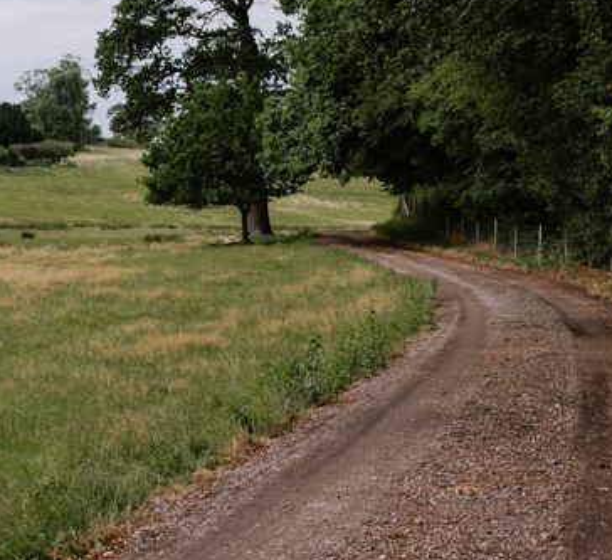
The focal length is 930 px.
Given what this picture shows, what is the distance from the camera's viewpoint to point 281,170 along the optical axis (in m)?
47.5

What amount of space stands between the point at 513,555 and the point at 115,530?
3661 millimetres

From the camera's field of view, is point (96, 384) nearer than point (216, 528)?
No

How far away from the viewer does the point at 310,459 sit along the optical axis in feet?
34.6

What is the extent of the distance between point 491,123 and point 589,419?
785 inches

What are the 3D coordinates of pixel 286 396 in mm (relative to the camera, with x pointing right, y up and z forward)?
(-291, -1687, 13774)

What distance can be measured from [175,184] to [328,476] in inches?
1818

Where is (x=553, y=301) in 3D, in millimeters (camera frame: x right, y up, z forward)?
(6180, -521, 23514)

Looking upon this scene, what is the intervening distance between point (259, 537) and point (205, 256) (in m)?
39.6

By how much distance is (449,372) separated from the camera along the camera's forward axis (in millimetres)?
14905

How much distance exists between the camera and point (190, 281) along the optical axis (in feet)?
117

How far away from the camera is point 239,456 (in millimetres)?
11106

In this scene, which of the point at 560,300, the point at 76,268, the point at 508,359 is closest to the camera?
the point at 508,359

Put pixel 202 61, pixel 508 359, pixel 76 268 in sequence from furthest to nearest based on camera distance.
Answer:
pixel 202 61 → pixel 76 268 → pixel 508 359

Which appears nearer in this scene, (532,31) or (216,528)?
(216,528)

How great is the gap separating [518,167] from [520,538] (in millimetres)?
29201

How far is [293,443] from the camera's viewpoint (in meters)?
11.5

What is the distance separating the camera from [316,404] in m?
13.6

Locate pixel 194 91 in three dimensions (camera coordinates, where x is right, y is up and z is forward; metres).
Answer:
(-6.36, 10.70, 51.96)

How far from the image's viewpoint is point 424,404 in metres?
12.8

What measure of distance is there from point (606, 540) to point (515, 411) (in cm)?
451

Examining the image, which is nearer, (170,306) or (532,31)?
(532,31)

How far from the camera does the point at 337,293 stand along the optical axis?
29.0 meters
